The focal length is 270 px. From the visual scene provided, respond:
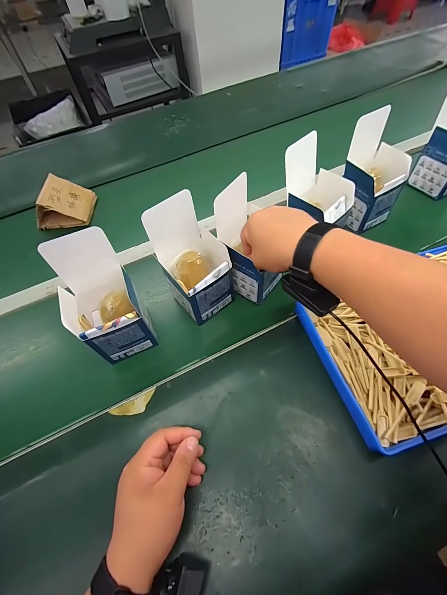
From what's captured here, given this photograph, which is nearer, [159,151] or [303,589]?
[303,589]

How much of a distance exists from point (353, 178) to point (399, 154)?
8.8 cm

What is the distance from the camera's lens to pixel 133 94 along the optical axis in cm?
177.9

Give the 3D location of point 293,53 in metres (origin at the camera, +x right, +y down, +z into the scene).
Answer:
(0.514, -1.799, 1.975)

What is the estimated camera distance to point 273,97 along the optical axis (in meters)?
0.858

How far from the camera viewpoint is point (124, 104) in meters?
1.808

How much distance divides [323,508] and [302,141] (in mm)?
500

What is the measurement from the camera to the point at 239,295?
1.566ft

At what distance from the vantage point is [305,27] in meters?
1.865

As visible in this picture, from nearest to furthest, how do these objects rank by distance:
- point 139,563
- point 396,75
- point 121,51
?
point 139,563 < point 396,75 < point 121,51

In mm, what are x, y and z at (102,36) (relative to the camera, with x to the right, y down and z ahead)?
(-691, -1498, 1539)

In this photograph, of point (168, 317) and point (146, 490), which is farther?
point (168, 317)

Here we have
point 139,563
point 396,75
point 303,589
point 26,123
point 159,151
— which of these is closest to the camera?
point 139,563

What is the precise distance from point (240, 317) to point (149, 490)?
11.45 inches

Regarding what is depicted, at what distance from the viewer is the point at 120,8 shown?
5.014 ft

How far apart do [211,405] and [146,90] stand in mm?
2147

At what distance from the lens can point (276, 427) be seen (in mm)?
359

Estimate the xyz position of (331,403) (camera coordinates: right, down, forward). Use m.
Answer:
(0.149, 0.146, 0.371)

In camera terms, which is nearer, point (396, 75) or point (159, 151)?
point (159, 151)

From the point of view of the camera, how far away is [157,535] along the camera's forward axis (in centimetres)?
24.9

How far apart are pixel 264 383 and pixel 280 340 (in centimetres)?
7.1

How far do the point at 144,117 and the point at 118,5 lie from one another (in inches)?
51.41

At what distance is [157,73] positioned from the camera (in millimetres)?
1718
